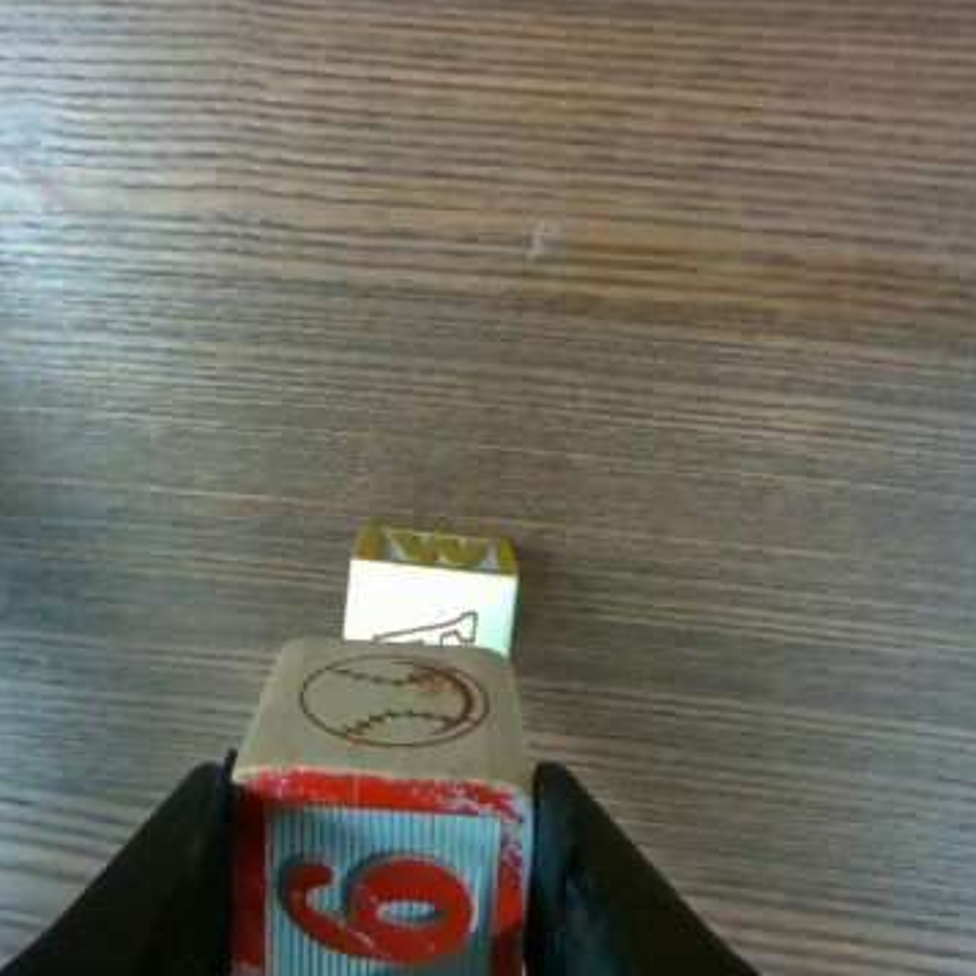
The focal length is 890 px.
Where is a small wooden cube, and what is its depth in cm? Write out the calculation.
Location: (381, 769)
Edges: (236, 807), (531, 807)
Span in pixels = 531 - 236 = 295 px
Physical span ≈ 2.8 cm
Depth = focal length × physical span / span in pixels = 890 × 2.8 / 295 = 8.4 cm
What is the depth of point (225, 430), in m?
0.186
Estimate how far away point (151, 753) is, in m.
0.200
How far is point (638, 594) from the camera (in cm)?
18.5
